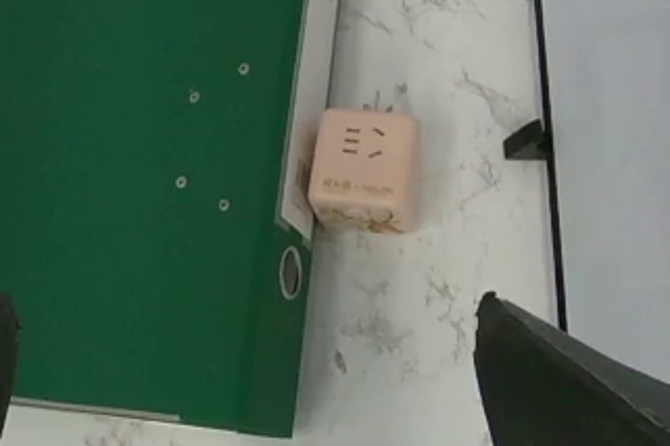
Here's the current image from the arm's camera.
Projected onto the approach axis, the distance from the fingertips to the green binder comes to 247 mm.
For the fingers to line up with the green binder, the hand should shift 78 mm left.
